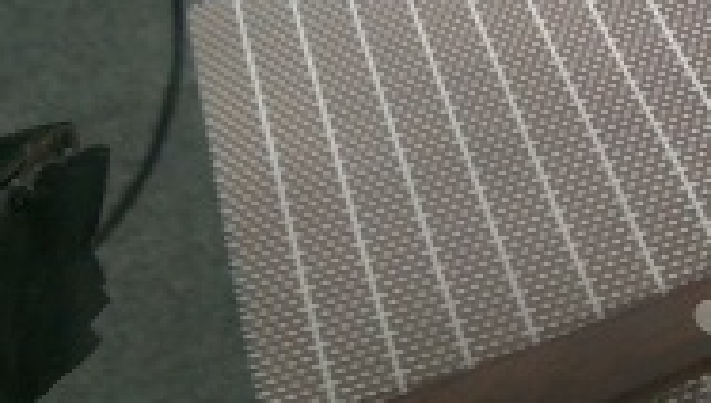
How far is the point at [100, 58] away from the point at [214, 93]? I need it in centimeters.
It comes to 86.1 centimeters.
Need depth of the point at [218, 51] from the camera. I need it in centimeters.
I'd estimate 18.7 centimeters.
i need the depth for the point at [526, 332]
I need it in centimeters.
Close to 15.0 centimeters.
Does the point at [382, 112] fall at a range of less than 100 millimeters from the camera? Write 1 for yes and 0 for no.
0
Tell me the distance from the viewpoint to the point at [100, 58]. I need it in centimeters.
It's 98.7 centimeters away.
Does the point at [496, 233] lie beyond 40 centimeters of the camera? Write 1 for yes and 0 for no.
0
